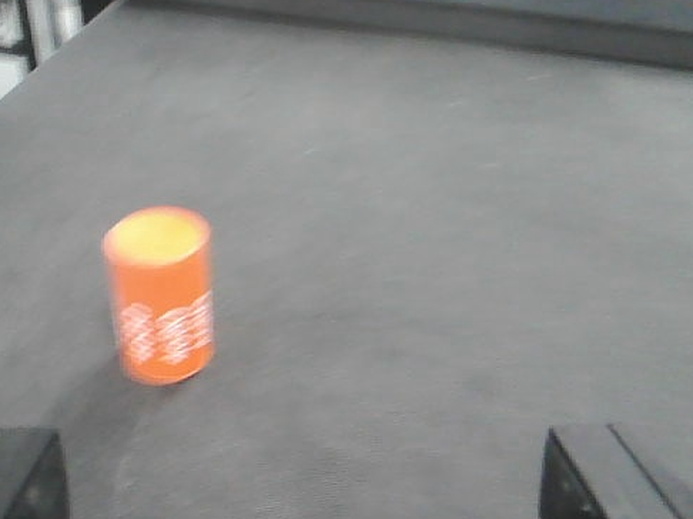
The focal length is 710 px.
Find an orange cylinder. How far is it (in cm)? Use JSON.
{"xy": [157, 248], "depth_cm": 32.3}
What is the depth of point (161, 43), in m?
0.721
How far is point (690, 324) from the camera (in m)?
0.426
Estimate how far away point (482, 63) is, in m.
0.726
